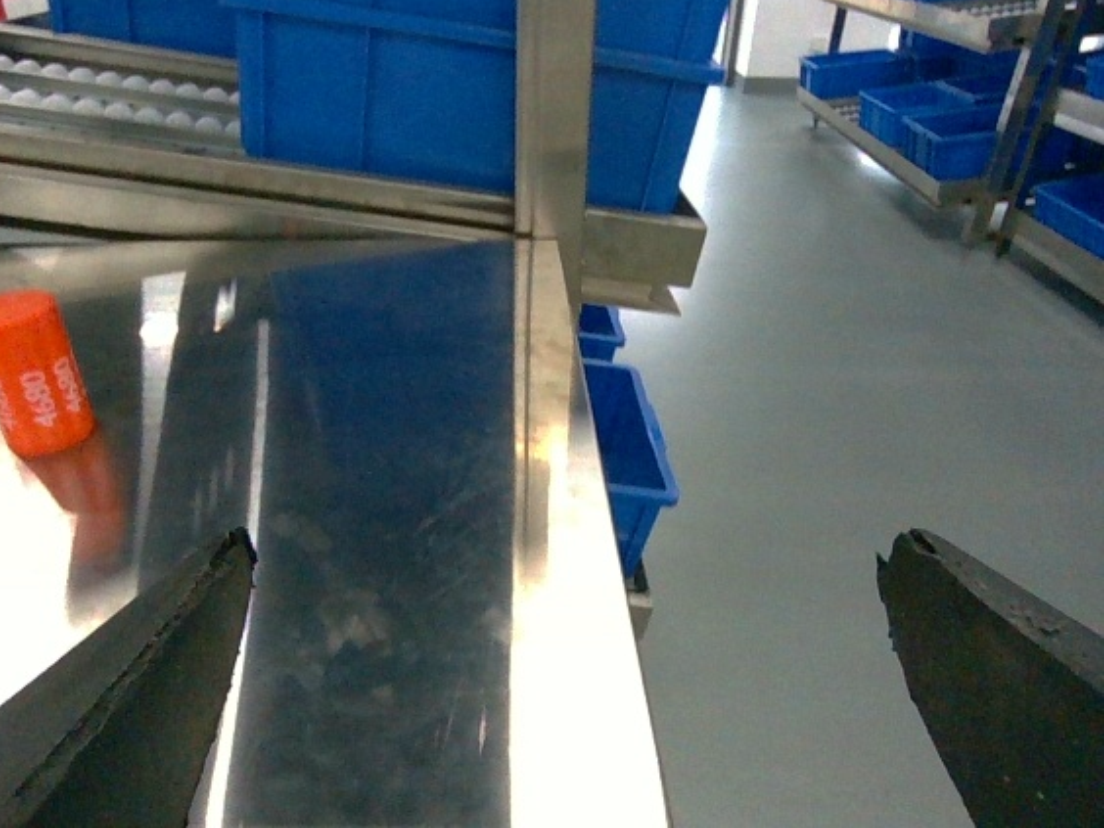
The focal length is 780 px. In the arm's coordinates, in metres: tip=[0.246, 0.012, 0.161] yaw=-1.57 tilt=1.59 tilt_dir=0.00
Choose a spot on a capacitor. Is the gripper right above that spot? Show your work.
Capacitor: at (30, 376)
Where the gripper would land: below the picture
Gap right in the picture ≈ -0.260 m
Gap up in the picture ≈ 0.283 m
Picture right, in the arm's axes = (cos(yaw), sin(yaw)) = (cos(-1.57), sin(-1.57)) = (0.001, -1.000)
Picture up, in the arm's axes = (-sin(yaw), cos(yaw)) = (1.000, 0.001)
Move = gap right × picture right + gap up × picture up = -0.260 × (0.001, -1.000) + 0.283 × (1.000, 0.001) = (0.283, 0.260) m
New position = tip + move = (0.246, 0.012) + (0.283, 0.260) = (0.529, 0.272) m
Length of the move = √(0.283² + 0.260²) = 0.384 m
Lined up (within 0.02 m)? 0.384 ≥ 0.02, so no
